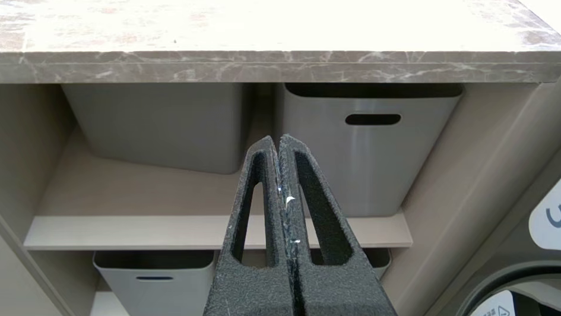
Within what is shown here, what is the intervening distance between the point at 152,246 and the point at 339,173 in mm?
360

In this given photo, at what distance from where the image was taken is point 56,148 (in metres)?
0.787

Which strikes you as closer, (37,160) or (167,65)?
(167,65)

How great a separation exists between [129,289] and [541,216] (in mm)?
772

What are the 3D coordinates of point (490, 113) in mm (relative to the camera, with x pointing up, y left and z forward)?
(57, -266, 517)

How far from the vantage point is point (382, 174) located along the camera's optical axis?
0.667m

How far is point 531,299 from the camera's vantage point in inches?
17.70

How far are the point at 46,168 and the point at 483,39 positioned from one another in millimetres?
769

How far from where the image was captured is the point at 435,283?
2.409 ft

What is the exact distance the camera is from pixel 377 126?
0.573 m

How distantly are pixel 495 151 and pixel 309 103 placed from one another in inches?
9.63

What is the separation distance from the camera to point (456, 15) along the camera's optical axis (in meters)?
0.447

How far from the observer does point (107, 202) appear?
0.739 m

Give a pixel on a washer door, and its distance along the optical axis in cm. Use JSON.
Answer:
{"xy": [547, 309], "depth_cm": 44.7}

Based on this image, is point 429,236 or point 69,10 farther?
point 429,236

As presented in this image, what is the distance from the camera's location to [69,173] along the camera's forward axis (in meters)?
0.780

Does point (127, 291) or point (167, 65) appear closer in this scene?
point (167, 65)

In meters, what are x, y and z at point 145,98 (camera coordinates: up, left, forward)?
(0.105, 0.241, 0.665)
